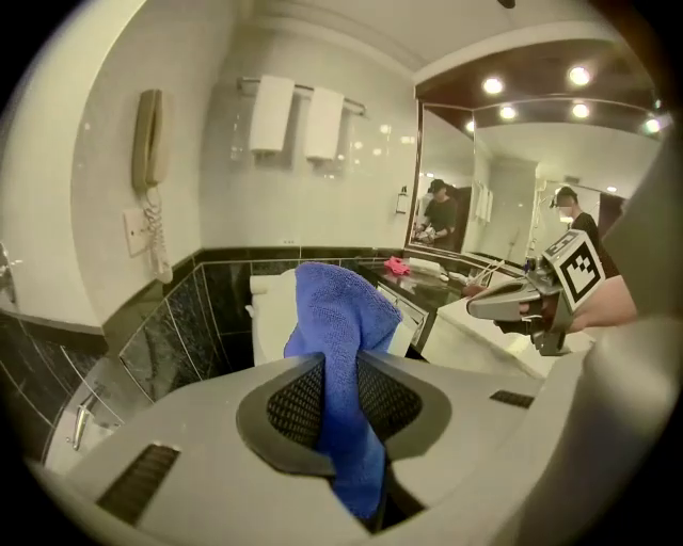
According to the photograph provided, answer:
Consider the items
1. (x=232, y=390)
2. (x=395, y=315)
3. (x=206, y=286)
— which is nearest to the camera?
(x=232, y=390)

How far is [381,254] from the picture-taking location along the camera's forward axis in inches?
39.63

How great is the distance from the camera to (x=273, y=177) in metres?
0.623

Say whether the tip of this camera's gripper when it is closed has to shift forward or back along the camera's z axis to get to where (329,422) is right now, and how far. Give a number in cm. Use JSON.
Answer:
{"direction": "back", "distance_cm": 2.4}

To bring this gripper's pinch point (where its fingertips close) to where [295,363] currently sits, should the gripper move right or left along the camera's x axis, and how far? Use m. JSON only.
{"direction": "left", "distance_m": 0.032}

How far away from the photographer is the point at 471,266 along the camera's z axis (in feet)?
2.808

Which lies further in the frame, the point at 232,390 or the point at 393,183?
the point at 393,183

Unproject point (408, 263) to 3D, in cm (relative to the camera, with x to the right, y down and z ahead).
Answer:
(41.9, -5.1, 92.0)

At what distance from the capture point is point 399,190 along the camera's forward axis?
90.3 centimetres

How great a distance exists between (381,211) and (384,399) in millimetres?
964

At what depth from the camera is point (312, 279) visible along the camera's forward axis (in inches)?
4.19

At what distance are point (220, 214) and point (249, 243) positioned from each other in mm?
181

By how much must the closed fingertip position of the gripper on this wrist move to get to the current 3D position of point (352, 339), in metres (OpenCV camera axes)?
(0.001, -0.011, -0.014)

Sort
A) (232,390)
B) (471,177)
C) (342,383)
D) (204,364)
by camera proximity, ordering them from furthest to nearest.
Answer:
(471,177), (204,364), (342,383), (232,390)

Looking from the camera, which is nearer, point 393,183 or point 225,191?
point 225,191

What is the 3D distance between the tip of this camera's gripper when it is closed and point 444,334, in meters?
0.547

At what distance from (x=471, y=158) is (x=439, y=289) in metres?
0.932

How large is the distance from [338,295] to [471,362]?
0.577 metres

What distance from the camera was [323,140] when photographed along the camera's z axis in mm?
565

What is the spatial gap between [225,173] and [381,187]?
2.592ft

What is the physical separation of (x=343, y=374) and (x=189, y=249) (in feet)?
2.310

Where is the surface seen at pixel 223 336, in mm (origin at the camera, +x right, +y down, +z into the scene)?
(-645, 363, 765)

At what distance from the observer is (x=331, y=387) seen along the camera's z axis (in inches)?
3.50

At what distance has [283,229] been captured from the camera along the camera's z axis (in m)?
0.722

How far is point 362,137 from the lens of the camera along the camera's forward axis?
70.2 cm

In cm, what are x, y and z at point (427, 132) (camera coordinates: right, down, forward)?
(60.9, -95.4, 81.1)

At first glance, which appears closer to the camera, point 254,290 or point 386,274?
point 254,290
